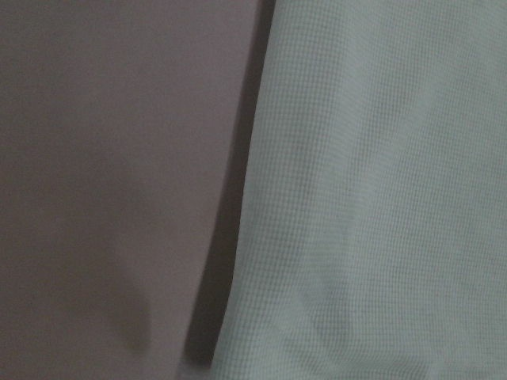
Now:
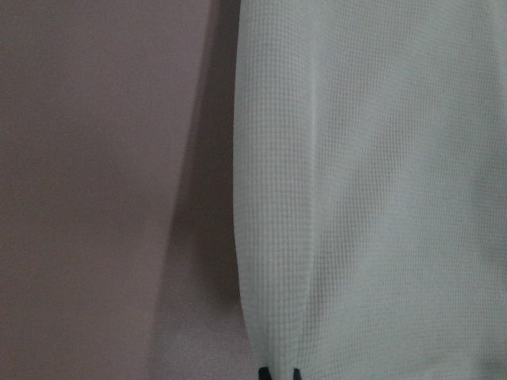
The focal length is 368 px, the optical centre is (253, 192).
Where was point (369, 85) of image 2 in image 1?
[412, 102]
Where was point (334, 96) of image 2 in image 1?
[376, 115]
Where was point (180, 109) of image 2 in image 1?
[208, 127]
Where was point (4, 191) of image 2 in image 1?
[10, 219]
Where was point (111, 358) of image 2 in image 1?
out of view
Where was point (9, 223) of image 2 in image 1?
[15, 255]
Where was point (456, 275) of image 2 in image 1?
[500, 309]
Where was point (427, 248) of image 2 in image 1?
[470, 281]
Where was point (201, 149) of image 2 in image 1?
[231, 171]
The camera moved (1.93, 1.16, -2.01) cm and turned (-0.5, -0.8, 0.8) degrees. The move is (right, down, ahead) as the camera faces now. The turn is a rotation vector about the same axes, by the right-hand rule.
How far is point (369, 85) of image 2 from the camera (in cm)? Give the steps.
Match in image 1: (412, 102)
Lens distortion: small
Without the rotation = (412, 102) rotated by (0.5, 0.8, -0.8) degrees = (417, 96)
Shift in x = 417 - 369 = 48 px
Pixels from centre = 417 - 253 = 164 px
Depth = (focal length * move right - pixels from centre * move ahead) / shift = (368 * 1.93 - 164 * (-2.01)) / 48 = (710.24 - (-329.64)) / 48 = 1039.88 / 48 = 21.7 cm
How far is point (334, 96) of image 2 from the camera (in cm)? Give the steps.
Match in image 1: (376, 115)
Lens distortion: small
Without the rotation = (376, 115) rotated by (0.5, 0.8, -0.8) degrees = (381, 110)
Shift in x = 381 - 334 = 47 px
Pixels from centre = 381 - 253 = 128 px
Depth = (focal length * move right - pixels from centre * move ahead) / shift = (368 * 1.93 - 128 * (-2.01)) / 47 = (710.24 - (-257.28)) / 47 = 967.52 / 47 = 20.6 cm
